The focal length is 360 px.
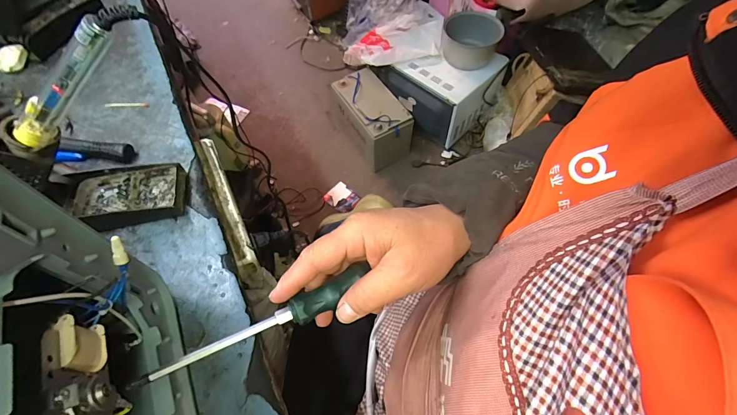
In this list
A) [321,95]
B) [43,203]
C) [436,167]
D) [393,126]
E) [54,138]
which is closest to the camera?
[43,203]

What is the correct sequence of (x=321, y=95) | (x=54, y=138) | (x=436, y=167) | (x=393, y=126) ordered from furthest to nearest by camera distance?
(x=321, y=95) > (x=436, y=167) > (x=393, y=126) > (x=54, y=138)

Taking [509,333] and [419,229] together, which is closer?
[509,333]

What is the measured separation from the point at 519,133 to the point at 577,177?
45.47 inches

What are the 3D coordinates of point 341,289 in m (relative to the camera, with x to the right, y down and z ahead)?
(-0.021, 0.066, 0.286)

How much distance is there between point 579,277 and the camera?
0.636 feet

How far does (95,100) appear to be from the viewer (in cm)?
53.5

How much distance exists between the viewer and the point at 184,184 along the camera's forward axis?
1.480 ft

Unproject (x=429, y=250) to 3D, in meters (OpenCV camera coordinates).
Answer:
(0.046, 0.033, 0.266)

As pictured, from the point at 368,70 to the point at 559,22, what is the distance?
0.748 metres

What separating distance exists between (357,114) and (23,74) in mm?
944

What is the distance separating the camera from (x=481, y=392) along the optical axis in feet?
0.725

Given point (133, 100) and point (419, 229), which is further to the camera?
point (133, 100)

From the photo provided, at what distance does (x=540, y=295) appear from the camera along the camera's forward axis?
0.692 feet

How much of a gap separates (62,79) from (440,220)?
33.1 cm

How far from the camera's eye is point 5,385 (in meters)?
0.152

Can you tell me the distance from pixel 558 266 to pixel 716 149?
0.093 m

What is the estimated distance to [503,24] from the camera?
137.6cm

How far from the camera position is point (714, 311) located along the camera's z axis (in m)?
0.113

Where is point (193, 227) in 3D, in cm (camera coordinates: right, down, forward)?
(-21.1, 2.4, 42.7)

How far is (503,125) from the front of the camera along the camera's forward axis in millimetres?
1394

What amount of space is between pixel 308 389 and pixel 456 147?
1.219 metres

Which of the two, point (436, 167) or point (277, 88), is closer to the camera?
point (436, 167)
